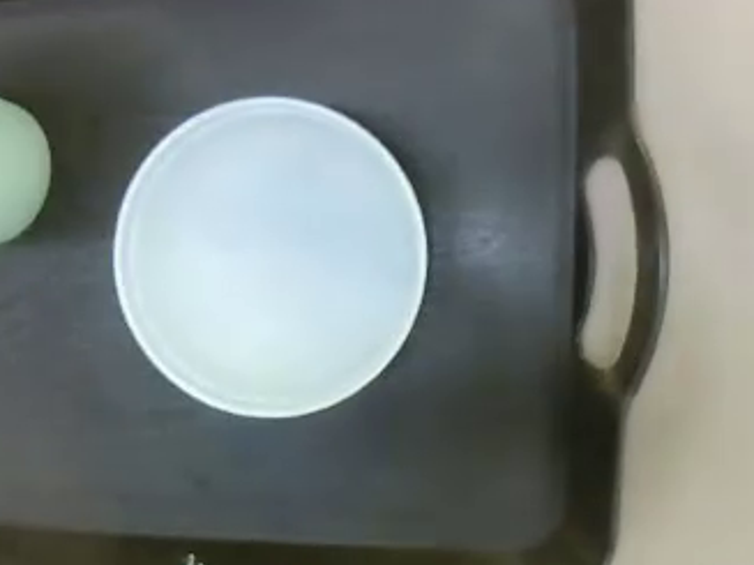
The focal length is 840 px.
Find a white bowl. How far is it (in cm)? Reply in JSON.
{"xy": [268, 243], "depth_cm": 32.7}
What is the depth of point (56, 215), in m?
0.338
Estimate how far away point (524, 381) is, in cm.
34.6
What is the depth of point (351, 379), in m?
0.299
